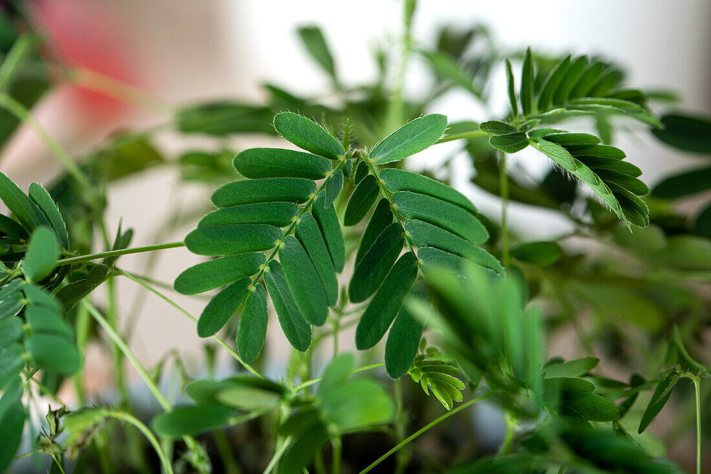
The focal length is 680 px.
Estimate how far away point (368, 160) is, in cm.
6.2
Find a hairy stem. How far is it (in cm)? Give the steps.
Position in the image: (192, 319)
Edge pixels: (119, 270), (262, 377)
Span in the image = sqrt((262 - 119)**2 + (377 - 270)**2) = 179 px
Actual span ~ 1.7 cm
Depth = focal length * actual span / span in the image = 680 * 1.7 / 179 = 6.5 cm
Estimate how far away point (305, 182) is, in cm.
6.4
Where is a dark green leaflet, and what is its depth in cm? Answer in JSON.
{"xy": [264, 191], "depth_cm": 6.3}
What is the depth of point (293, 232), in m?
0.064
